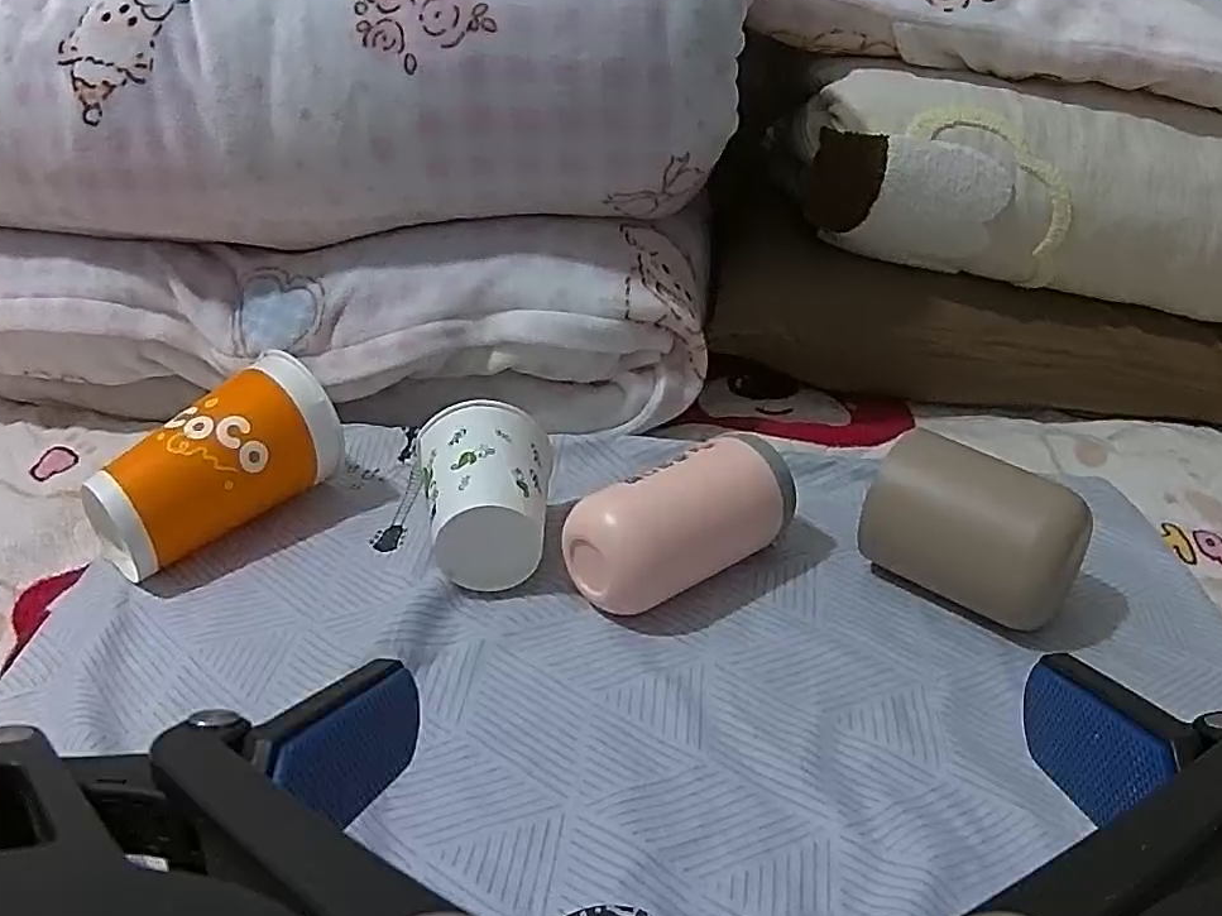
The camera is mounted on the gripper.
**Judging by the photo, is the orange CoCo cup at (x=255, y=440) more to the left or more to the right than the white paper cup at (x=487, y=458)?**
left

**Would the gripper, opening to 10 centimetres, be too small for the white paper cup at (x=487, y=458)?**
No.

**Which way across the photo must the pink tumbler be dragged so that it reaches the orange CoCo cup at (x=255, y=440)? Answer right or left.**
left

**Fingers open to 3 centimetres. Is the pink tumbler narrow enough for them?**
No.

